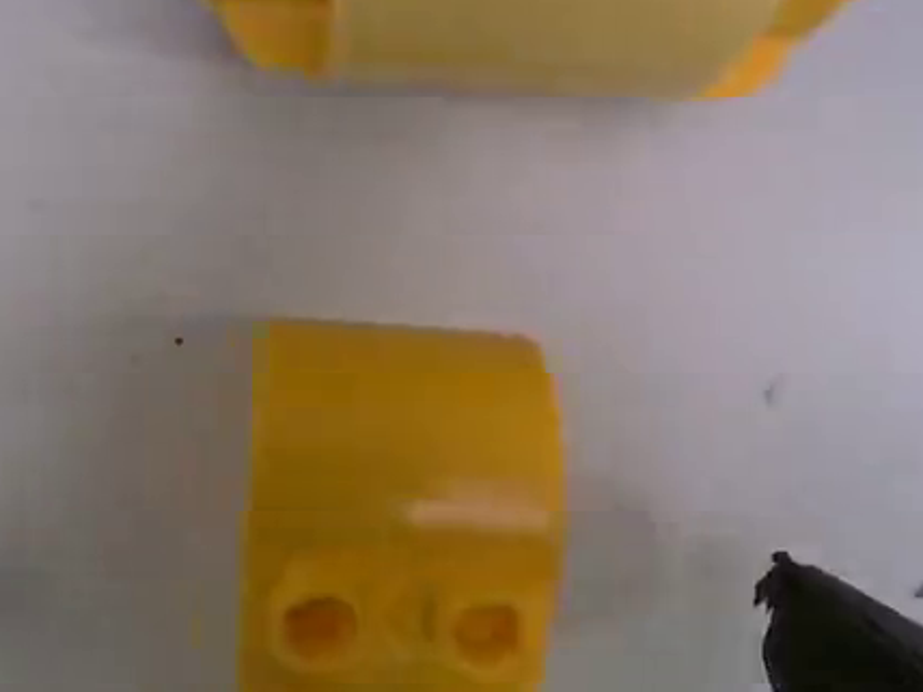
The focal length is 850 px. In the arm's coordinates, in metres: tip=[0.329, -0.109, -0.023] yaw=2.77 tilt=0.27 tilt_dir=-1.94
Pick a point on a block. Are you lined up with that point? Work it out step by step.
Block: pixel (402, 542)
Going straight down, the gripper lands at: (361, 617)
Gap right in the image ≈ 0.005 m
Gap up in the image ≈ 0.016 m
Image right, in the arm's axes = (cos(yaw), sin(yaw)) = (cos(2.77), sin(2.77)) = (-0.932, 0.363)
Image up, in the arm's axes = (-sin(yaw), cos(yaw)) = (-0.363, -0.932)
Move = gap right × image right + gap up × image up = 0.005 × (-0.932, 0.363) + 0.016 × (-0.363, -0.932) = (-0.010, -0.013) m
Goal = tip + move = (0.329, -0.109) + (-0.010, -0.013) = (0.319, -0.122) m
Length of the move = √((-0.010)² + (-0.013)²) = 0.016 m
Lined up (within 0.02 m)? 0.016 < 0.02, so yes
